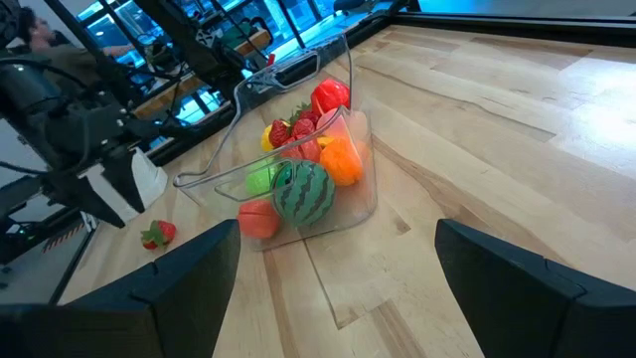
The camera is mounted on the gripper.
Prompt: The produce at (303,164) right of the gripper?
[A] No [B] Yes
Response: A

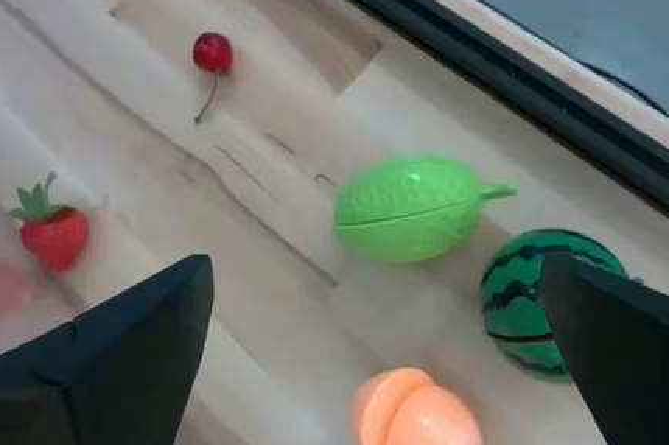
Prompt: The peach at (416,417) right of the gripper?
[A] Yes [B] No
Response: A

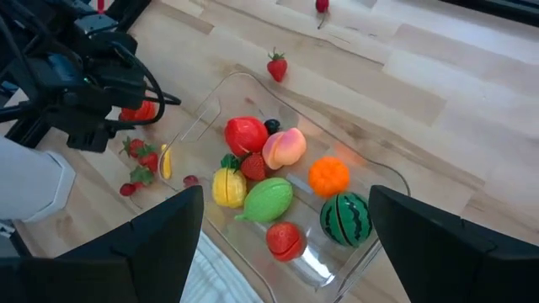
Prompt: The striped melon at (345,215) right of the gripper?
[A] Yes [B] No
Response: A

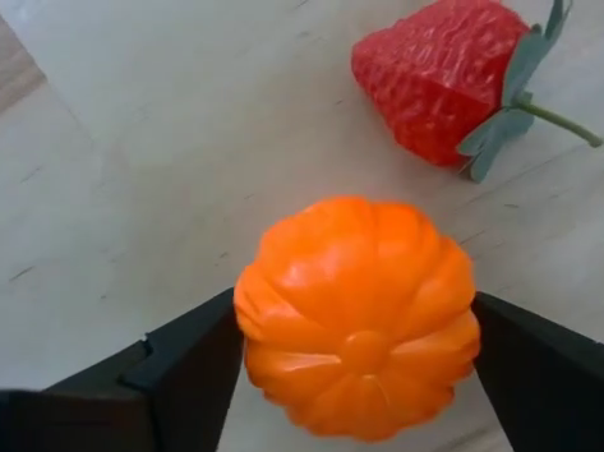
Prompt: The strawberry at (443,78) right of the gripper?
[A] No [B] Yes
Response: B

